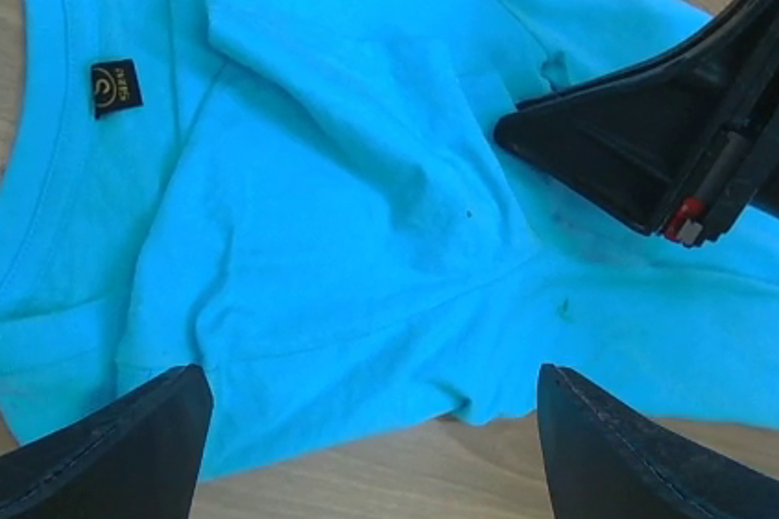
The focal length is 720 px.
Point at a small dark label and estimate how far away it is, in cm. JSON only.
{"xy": [113, 78], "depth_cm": 24.5}
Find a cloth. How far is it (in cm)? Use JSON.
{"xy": [307, 226], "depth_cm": 28.1}
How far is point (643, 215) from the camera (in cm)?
29.5
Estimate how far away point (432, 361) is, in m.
0.303
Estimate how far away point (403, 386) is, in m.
0.296
